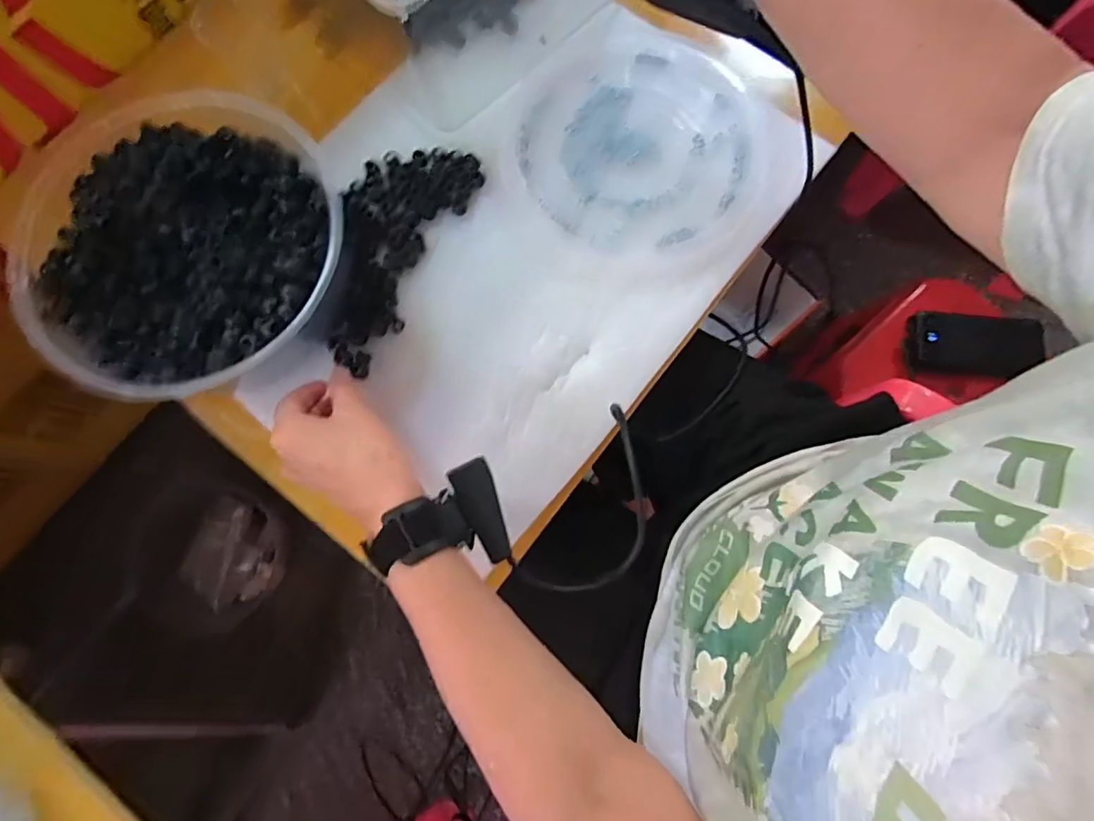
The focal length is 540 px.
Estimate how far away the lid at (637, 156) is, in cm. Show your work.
Edges: (516, 142), (754, 142)
Physical size ≈ 22.7 cm
Size in pixels = 754 - 516 = 238 px
Depth = focal length * physical size / size in pixels = 540 * 22.7 / 238 = 51.5 cm
